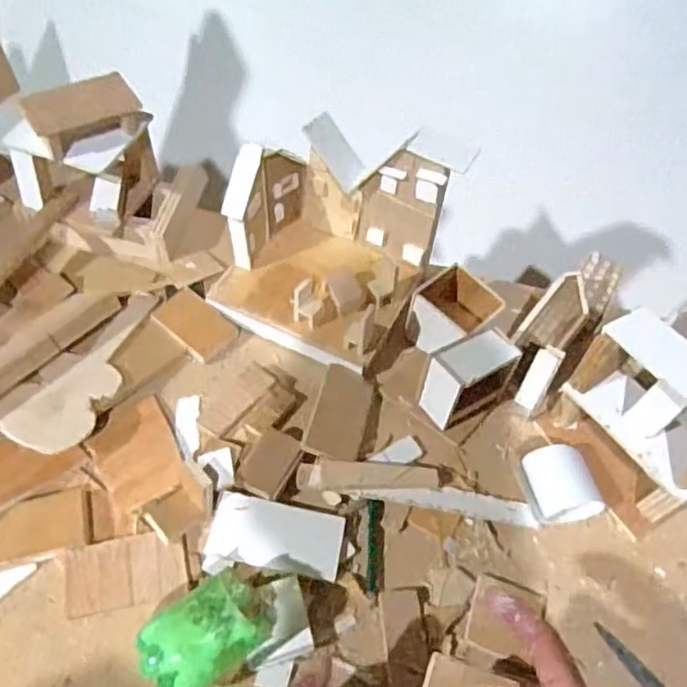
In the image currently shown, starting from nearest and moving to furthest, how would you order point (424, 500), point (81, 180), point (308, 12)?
point (424, 500) < point (81, 180) < point (308, 12)

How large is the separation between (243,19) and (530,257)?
59.2 centimetres

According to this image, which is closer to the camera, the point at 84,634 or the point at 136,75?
the point at 84,634

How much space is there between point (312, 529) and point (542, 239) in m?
0.696

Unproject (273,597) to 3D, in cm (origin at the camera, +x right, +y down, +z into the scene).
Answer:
(-5.1, 18.6, 46.0)

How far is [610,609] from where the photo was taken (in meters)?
0.486

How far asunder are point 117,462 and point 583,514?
0.389 meters

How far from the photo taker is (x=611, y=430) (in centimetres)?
48.9

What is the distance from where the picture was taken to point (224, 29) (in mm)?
986

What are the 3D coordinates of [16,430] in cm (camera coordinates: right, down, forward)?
(-25.8, 6.9, 49.7)

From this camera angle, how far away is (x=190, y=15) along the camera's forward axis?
0.976 meters

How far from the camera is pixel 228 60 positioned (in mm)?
1010

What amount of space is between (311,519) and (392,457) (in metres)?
0.091

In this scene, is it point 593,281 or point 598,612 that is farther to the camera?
point 593,281

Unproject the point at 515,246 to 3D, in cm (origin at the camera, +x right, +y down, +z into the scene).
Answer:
(28.2, -16.0, 103.4)

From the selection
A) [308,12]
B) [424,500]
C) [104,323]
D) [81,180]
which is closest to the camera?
[424,500]

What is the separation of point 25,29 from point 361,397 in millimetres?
894

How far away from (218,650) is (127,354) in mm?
282

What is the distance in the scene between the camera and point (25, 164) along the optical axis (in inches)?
23.36

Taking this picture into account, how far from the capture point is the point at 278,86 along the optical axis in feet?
3.430

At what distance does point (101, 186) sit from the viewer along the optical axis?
632mm

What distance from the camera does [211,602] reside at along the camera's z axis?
41.5 cm

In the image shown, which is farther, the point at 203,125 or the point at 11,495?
the point at 203,125
